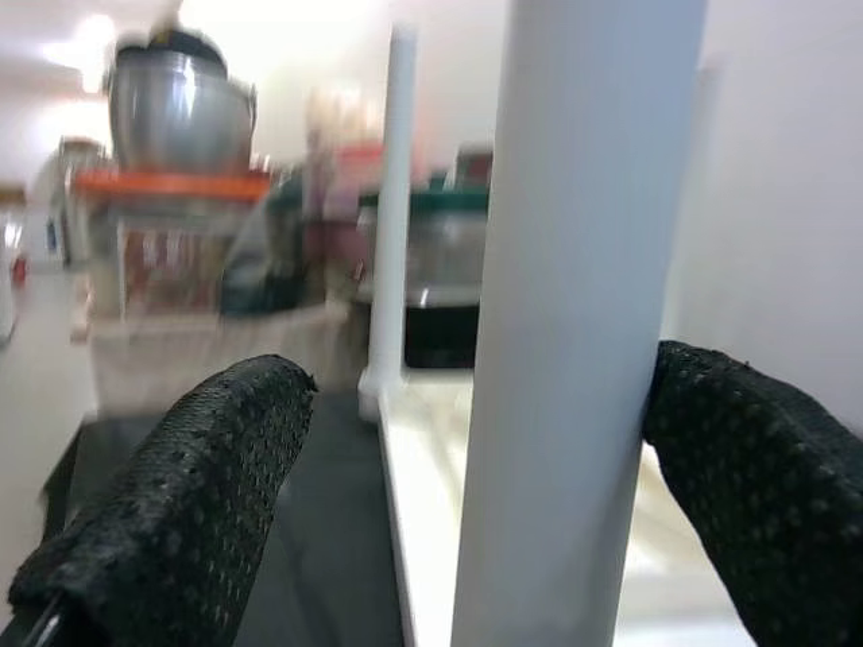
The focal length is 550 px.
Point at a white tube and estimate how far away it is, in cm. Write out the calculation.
Pixel: (382, 376)
Endpoints: (377, 416), (412, 30)
Size in pixels = sqrt((412 - 377)**2 + (416 - 30)**2) = 388 px
Physical size ~ 41.4 cm
Depth = focal length * physical size / size in pixels = 550 * 41.4 / 388 = 58.7 cm
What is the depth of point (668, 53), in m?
0.078
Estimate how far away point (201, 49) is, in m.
1.198
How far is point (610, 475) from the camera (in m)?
0.091
